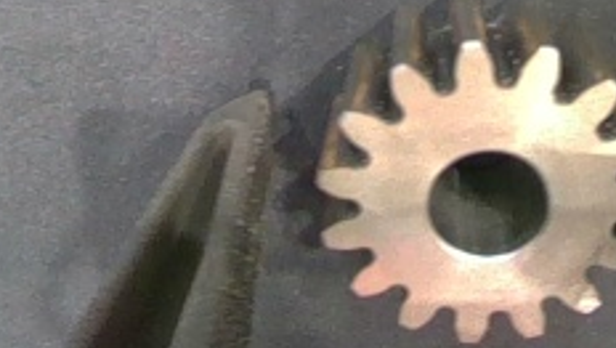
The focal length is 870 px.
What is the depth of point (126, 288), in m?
0.086
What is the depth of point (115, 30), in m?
0.123
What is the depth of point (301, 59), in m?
0.124
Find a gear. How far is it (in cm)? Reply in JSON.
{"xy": [487, 139], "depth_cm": 10.6}
